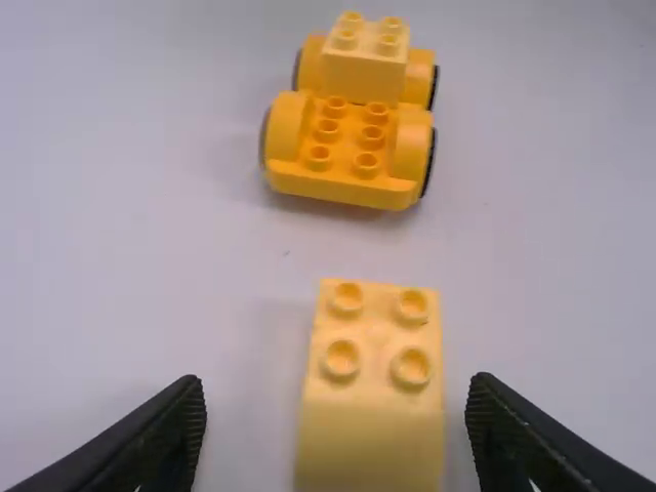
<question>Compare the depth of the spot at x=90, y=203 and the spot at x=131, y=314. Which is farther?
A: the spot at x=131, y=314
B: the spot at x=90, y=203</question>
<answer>B</answer>
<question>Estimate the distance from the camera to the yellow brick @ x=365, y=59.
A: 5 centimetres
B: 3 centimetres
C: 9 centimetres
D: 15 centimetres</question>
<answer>D</answer>
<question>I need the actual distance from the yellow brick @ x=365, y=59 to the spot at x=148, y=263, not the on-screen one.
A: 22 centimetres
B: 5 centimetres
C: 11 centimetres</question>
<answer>C</answer>
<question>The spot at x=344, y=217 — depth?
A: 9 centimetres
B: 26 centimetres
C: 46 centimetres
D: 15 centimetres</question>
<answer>D</answer>
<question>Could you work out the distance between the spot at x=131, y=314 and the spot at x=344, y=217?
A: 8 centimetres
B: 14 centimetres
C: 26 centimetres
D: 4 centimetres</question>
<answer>A</answer>
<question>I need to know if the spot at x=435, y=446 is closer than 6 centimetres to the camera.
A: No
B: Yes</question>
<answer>A</answer>
